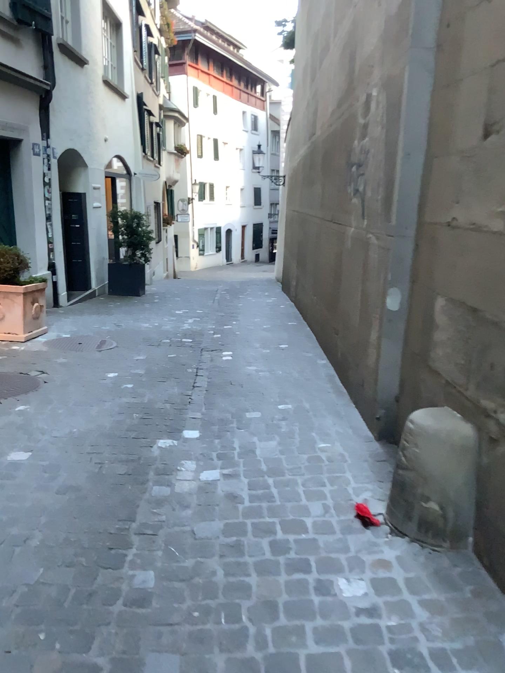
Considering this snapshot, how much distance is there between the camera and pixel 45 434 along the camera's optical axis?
10.5 feet

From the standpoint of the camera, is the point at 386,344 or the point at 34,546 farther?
the point at 386,344

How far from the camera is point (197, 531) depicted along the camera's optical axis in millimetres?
2264

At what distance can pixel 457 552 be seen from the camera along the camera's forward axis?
209 centimetres

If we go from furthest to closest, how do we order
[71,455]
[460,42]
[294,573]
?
1. [71,455]
2. [460,42]
3. [294,573]

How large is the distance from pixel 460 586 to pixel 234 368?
309 cm

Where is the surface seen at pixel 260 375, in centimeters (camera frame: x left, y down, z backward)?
(-7, 38, -457)

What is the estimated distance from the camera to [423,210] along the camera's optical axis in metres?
2.75

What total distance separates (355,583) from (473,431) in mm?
735

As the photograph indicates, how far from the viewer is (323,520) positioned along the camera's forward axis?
232 centimetres

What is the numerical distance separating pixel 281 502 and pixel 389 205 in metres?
1.63

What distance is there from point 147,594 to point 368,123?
9.25 ft

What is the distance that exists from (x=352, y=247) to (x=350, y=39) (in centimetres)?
167

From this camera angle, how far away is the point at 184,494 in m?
2.56

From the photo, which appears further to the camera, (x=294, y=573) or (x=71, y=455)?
(x=71, y=455)

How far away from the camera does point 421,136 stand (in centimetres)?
275

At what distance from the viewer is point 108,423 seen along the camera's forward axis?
3.42 meters

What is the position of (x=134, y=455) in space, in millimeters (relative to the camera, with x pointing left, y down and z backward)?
(623, 668, -2969)

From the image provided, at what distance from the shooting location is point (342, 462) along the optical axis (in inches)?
112

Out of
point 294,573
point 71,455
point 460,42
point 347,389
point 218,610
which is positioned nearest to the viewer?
point 218,610

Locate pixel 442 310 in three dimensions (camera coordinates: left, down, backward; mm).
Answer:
(-823, -82, -2418)

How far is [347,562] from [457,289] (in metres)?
1.17

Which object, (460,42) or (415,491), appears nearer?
(415,491)
